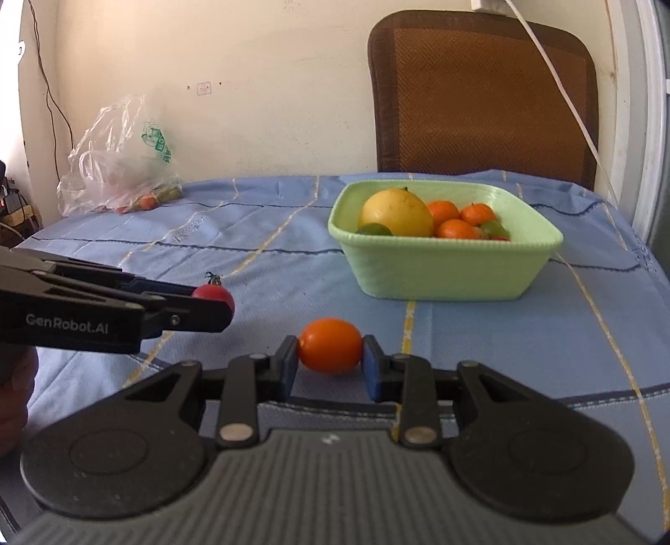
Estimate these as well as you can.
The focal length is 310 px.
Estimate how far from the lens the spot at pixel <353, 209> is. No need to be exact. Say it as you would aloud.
two hundred ninety-eight millimetres

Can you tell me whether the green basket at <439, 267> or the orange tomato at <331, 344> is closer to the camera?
the orange tomato

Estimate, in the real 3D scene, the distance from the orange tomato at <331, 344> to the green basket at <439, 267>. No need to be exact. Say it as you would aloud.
ninety-seven millimetres

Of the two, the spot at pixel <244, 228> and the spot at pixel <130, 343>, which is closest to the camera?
the spot at pixel <130, 343>

